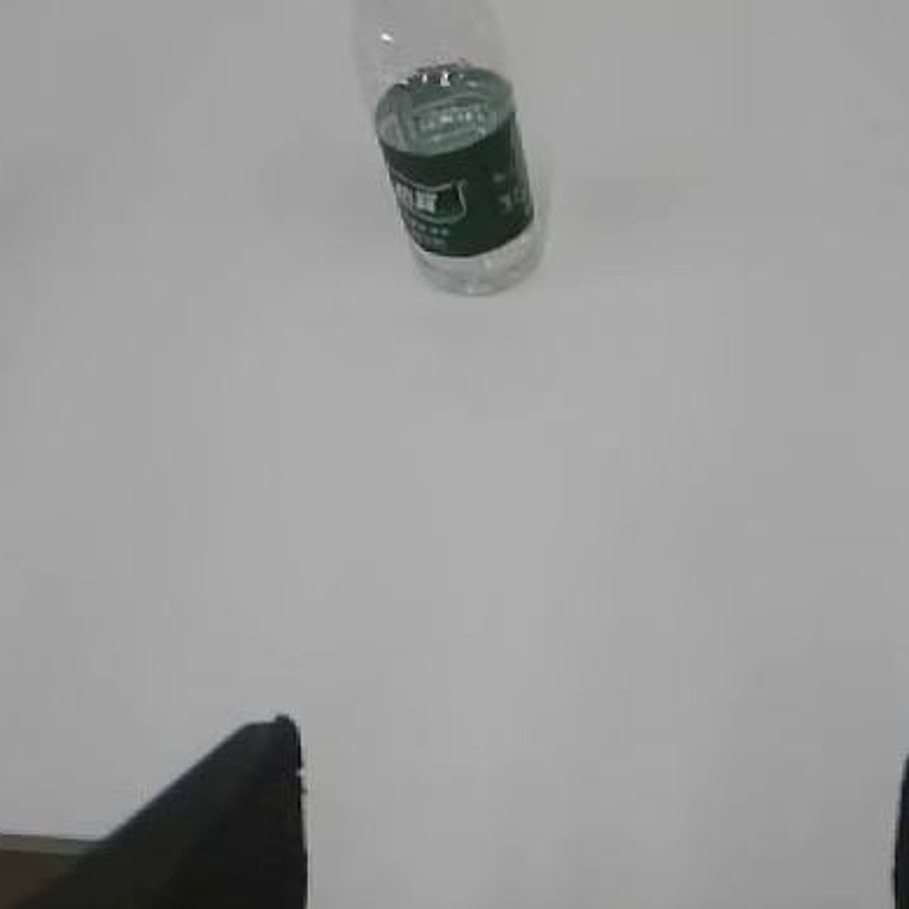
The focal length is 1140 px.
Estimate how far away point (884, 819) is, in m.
0.359
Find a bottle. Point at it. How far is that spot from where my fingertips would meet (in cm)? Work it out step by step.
Where the fingertips would meet: pixel (593, 757), depth ≈ 12.1 cm
Bottle: pixel (455, 164), depth ≈ 46.4 cm
Ahead = object depth − fingertip depth = 46.4 − 12.1 = 34.3 cm
Right of the fingertips ≈ -5.9 cm
Down from the fingertips ≈ -16.8 cm
Distance = √(ahead² + right² + down²) = √(34.3² + (-5.9)² + (-16.8)²) = 38.6 cm
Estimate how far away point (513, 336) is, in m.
0.496
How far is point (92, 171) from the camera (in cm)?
58.0
